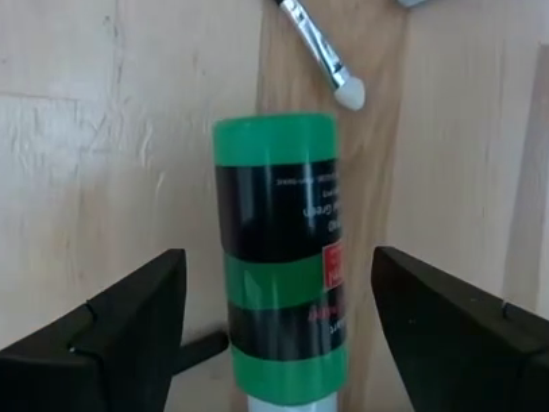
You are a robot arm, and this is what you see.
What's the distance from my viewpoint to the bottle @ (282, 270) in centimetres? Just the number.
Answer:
10.9
